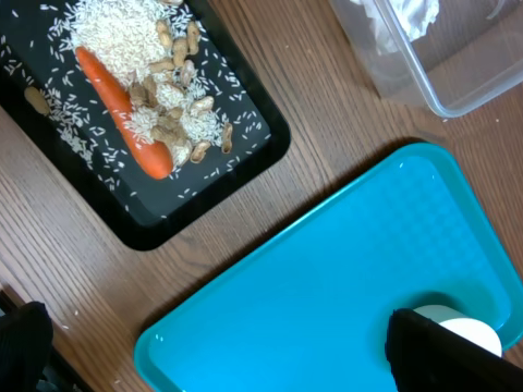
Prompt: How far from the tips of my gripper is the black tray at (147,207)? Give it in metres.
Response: Around 0.279 metres.

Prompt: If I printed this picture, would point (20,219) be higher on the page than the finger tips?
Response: Yes.

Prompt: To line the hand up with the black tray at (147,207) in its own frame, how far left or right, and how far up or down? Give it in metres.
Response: Left by 0.074 metres, then down by 0.097 metres.

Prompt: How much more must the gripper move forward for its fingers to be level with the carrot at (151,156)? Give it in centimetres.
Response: Around 23.6 centimetres.

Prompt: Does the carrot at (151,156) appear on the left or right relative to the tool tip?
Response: Left.

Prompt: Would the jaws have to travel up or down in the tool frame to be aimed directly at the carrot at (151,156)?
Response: Down.

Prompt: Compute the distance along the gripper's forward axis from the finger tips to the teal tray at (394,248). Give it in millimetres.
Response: Around 263 millimetres.

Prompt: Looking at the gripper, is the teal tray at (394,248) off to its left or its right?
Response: Right.

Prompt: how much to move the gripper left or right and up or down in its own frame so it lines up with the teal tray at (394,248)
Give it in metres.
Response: Right by 0.198 metres, then down by 0.156 metres.

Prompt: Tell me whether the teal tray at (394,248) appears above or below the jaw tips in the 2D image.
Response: Above.

